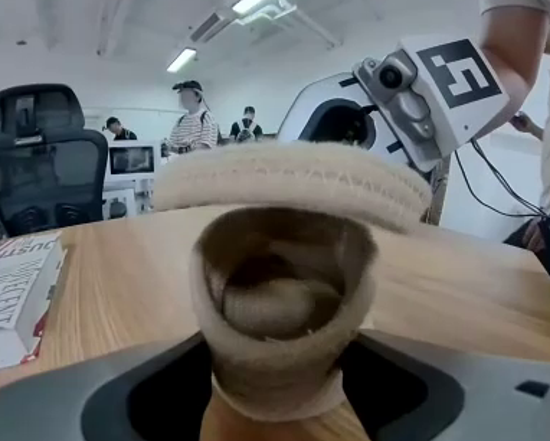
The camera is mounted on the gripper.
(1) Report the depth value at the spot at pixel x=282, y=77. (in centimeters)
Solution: Roughly 367.1 cm from the viewpoint.
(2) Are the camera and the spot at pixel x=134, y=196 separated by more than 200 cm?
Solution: nope
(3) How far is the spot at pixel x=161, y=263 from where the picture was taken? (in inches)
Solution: Approximately 11.6 in.
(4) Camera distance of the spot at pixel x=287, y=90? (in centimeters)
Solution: About 367.8 cm from the camera.
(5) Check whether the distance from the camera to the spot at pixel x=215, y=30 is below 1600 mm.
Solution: nope
